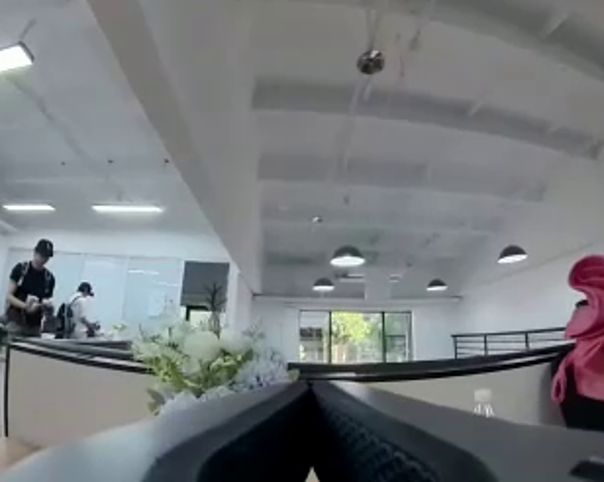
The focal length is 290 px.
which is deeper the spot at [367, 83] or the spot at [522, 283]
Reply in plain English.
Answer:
I think the spot at [522, 283].
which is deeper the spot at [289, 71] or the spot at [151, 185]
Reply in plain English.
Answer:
I think the spot at [151, 185].
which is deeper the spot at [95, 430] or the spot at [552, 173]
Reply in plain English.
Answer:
I think the spot at [552, 173].
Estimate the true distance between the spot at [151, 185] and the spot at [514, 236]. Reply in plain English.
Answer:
6.53m or so.
